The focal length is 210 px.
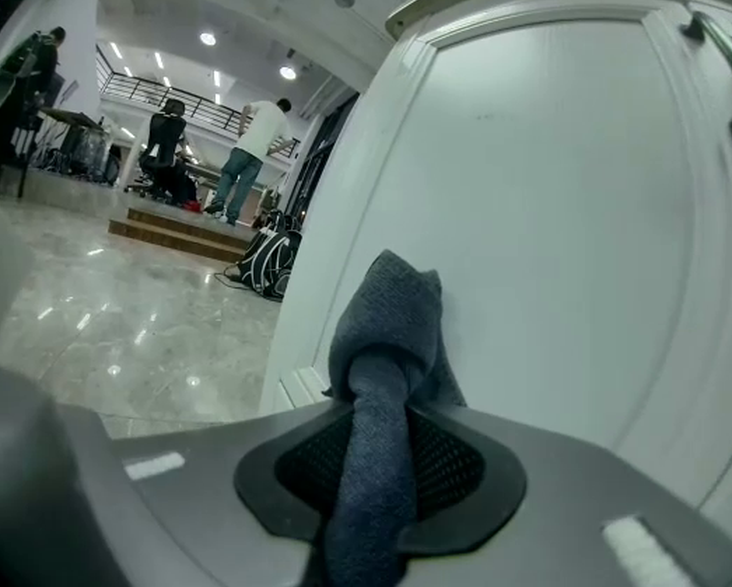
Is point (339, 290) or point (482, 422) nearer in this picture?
point (482, 422)

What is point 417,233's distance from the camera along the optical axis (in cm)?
11.5

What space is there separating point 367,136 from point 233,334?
2.283 ft

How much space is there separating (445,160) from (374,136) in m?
0.10

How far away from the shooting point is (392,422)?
80mm

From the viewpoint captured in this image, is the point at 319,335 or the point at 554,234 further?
the point at 319,335

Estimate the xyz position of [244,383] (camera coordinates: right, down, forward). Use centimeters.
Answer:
(-29.4, 21.2, 44.9)

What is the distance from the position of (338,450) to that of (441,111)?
212 millimetres

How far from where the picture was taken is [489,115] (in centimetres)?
8.9

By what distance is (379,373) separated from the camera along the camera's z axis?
90mm

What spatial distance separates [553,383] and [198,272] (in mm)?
1464

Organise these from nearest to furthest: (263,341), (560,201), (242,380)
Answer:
(560,201), (242,380), (263,341)

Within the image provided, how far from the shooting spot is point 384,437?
7.7 centimetres

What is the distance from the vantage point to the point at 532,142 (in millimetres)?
70

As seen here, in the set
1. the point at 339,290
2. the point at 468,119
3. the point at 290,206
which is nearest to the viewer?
the point at 468,119

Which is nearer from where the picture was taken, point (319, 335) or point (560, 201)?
point (560, 201)

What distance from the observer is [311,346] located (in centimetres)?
17.7

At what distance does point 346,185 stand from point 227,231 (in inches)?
84.69

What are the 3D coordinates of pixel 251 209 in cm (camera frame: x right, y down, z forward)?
(-304.6, -219.7, 503.4)

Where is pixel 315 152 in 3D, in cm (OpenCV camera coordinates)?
(-127.9, -343.2, 454.3)

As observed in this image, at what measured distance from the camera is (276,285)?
43.58 inches

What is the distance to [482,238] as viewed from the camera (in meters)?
0.09

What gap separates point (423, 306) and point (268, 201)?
6108 millimetres
